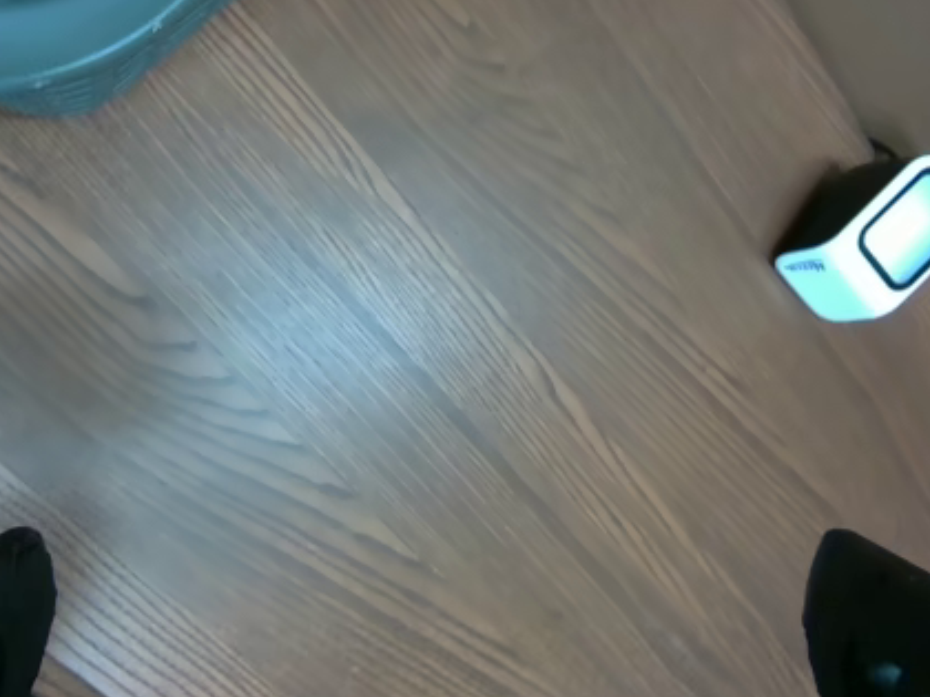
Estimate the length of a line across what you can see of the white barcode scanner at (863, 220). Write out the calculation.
Physical span ≈ 10.9 cm
Opposite edges: (827, 182), (922, 282)
Span in the image = √((922 − 827)² + (282 − 182)²) = 138 px
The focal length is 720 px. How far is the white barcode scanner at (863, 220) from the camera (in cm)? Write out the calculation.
Depth = focal length × physical span ÷ span in the image = 720 × 10.9 ÷ 138 = 56.9 cm
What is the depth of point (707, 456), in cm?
58.5
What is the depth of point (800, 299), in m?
0.617
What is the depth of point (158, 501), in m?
0.429
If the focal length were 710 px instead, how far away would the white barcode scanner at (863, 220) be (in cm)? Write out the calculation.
Depth = focal length × physical span ÷ span in the image = 710 × 10.9 ÷ 138 = 56.1 cm
